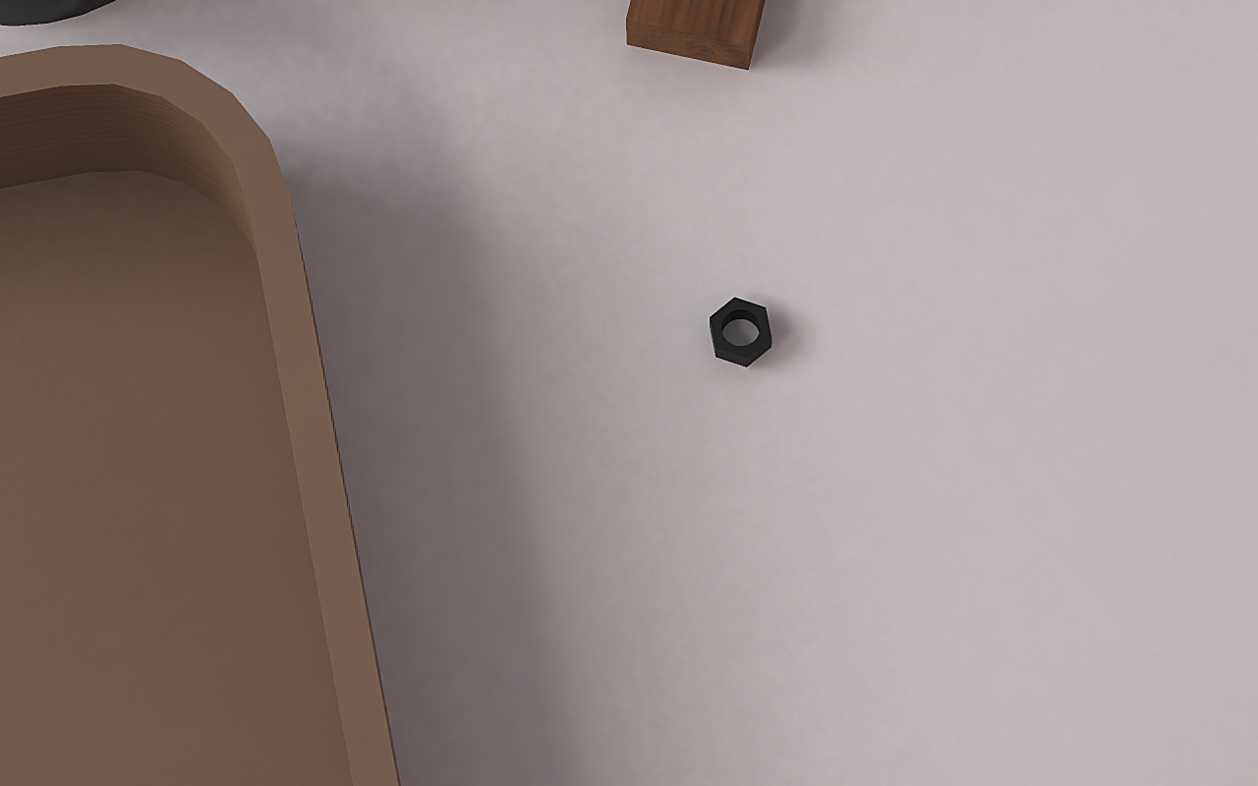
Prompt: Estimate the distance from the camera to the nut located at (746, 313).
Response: 912 mm

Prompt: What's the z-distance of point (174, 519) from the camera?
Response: 902 mm

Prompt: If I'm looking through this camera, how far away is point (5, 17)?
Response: 929 mm

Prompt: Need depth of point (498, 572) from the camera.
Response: 902 mm

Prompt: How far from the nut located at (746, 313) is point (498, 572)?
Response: 61 mm

